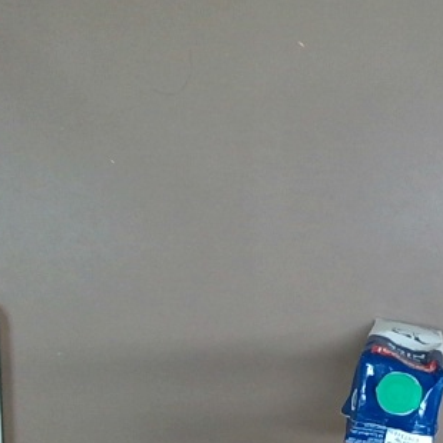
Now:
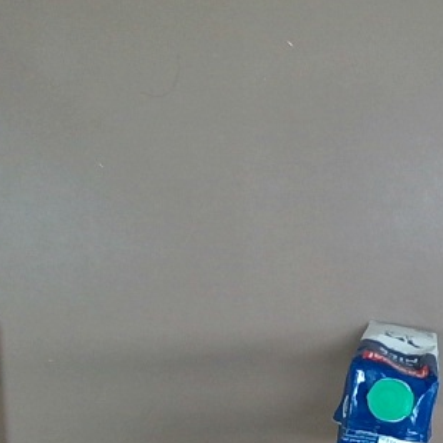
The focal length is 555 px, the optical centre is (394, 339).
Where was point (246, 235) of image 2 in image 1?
[255, 232]
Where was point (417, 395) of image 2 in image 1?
[426, 388]
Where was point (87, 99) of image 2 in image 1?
[100, 96]
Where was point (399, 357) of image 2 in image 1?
[406, 353]
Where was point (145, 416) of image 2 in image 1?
[152, 410]
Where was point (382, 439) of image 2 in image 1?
[390, 432]
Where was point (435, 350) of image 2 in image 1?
[441, 347]
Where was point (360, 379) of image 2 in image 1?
[369, 372]
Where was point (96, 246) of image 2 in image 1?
[106, 241]
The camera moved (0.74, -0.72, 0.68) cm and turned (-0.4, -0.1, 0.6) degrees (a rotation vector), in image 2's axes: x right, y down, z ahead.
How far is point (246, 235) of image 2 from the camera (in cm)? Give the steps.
Same point in image 1: (255, 232)
Lens distortion: small
Without the rotation = (255, 232) rotated by (0.4, 0.1, -0.6) degrees = (255, 229)
Disparity in x = 255 - 246 = 9 px, too small to triangulate
Depth by eye ~ 59.8 cm
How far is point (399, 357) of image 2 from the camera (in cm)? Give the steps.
Same point in image 1: (406, 353)
Lens distortion: small
Without the rotation = (406, 353) rotated by (0.4, 0.1, -0.6) degrees = (407, 349)
Disparity in x = 407 - 399 = 8 px, too small to triangulate
Depth by eye ~ 46.5 cm
